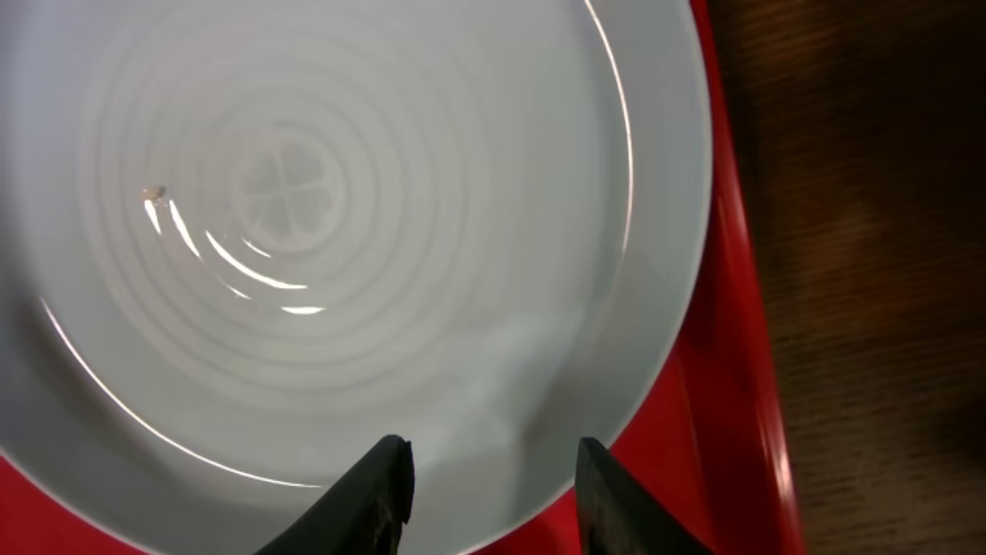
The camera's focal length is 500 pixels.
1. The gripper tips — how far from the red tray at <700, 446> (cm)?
~6.0 centimetres
